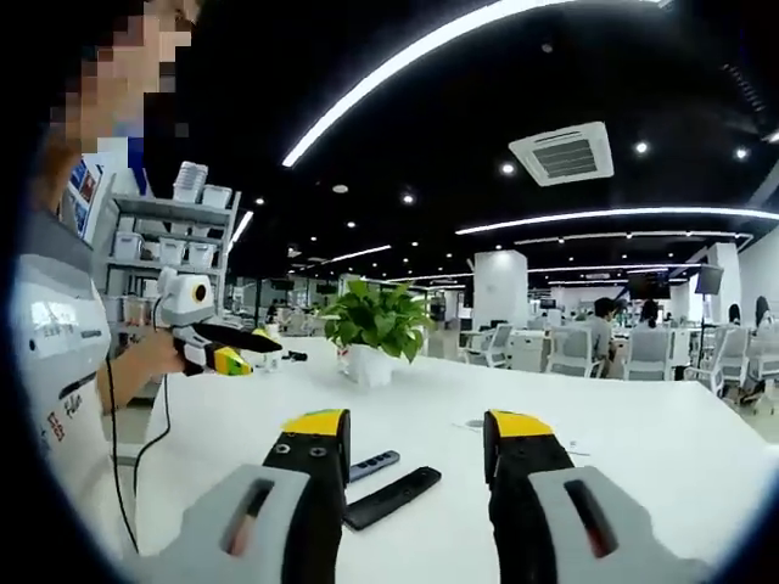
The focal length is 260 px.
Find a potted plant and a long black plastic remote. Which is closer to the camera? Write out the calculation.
Potted plant: pixel (377, 327), depth ≈ 66.8 cm
Long black plastic remote: pixel (387, 499), depth ≈ 22.8 cm
Depths: 22.8 < 66.8
Closer to the camera: long black plastic remote
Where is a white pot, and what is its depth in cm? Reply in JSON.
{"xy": [366, 365], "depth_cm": 76.3}
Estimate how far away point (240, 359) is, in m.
0.229
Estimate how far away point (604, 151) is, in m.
1.579
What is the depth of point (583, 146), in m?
1.622
